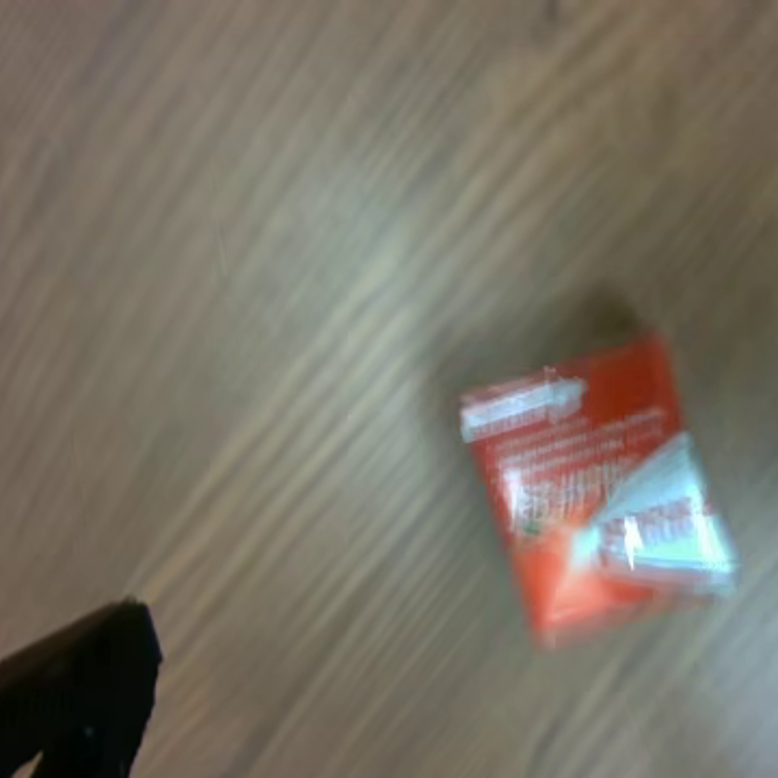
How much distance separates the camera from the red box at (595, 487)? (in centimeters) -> 22.7 cm
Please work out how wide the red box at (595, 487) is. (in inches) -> 2.7 in
